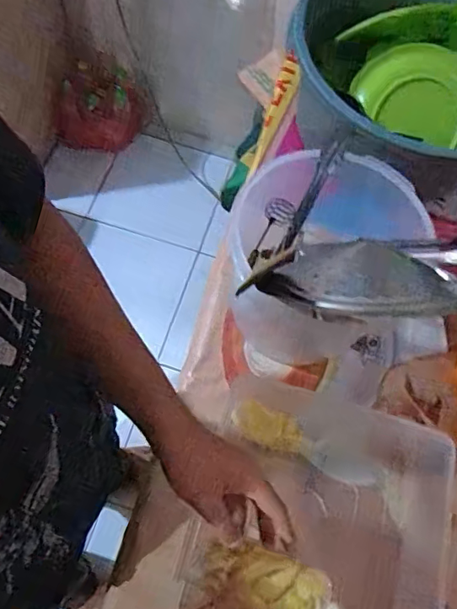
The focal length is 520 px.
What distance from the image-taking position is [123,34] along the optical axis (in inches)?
61.47

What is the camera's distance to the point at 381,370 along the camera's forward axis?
79.1 centimetres

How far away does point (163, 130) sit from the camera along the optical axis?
1835 mm

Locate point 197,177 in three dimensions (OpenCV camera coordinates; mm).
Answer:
(-103, -425, 1725)

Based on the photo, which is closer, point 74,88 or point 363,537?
point 363,537

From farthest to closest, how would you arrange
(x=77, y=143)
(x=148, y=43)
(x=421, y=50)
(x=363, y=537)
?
(x=77, y=143) → (x=148, y=43) → (x=421, y=50) → (x=363, y=537)

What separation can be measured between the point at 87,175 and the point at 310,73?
4.141 ft

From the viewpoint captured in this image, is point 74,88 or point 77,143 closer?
point 74,88

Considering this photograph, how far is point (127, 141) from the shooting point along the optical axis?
1.785 m

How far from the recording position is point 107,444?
4.682ft

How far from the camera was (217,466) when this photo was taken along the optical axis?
493 millimetres

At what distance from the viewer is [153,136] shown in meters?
1.833

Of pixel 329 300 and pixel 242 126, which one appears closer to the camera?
pixel 329 300

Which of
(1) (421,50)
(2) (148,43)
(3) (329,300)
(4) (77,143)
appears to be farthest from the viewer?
(4) (77,143)

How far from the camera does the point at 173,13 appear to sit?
4.969ft

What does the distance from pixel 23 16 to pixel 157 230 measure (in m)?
0.740

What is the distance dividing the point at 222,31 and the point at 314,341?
1109mm

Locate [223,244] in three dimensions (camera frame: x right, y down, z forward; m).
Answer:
(-0.008, -0.098, 0.845)

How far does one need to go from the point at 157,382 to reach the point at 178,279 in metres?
1.269

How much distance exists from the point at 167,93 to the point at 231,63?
0.269 m

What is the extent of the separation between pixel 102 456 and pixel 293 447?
2.862ft

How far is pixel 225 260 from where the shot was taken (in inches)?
33.43

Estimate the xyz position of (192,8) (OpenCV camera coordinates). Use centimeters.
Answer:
(-10.3, -85.5, 147.9)
